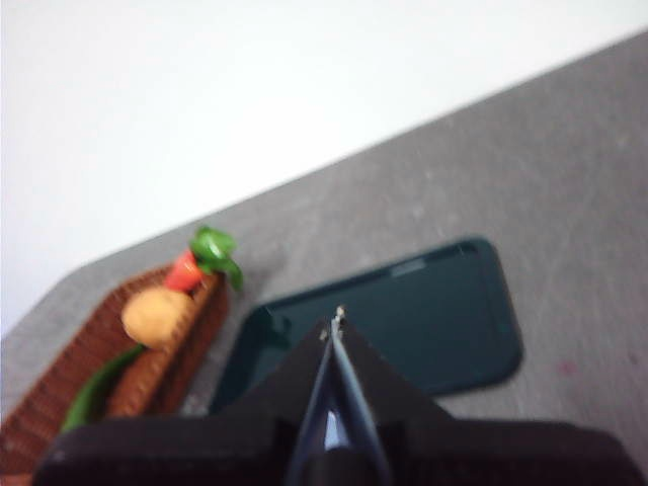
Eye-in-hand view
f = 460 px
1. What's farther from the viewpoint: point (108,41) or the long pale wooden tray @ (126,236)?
no long pale wooden tray in this image
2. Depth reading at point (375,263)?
48 cm
